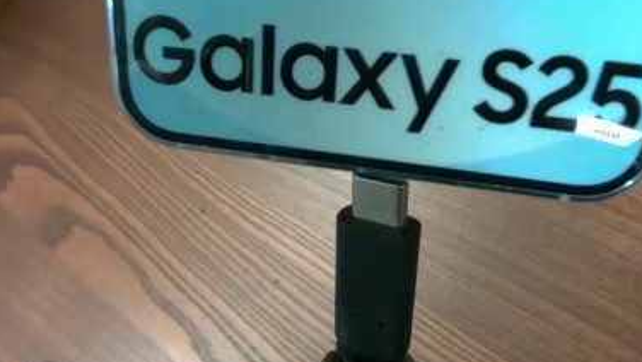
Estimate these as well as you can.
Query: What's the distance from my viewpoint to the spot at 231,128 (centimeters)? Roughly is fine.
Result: Somewhere near 7 centimeters.
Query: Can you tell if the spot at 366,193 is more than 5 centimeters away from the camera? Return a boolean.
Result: true
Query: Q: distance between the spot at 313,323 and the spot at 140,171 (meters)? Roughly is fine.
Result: Around 0.24 meters.
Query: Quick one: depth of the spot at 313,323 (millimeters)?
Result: About 428 millimeters from the camera.
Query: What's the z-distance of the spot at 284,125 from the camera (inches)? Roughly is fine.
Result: Roughly 3 inches.
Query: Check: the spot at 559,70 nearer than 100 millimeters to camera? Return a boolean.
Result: true
